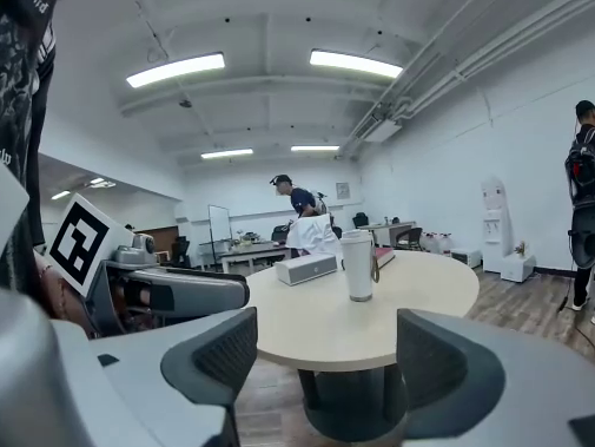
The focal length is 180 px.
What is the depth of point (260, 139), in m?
4.327
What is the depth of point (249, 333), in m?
0.078
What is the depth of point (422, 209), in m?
3.512
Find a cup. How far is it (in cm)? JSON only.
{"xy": [358, 265], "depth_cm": 46.9}
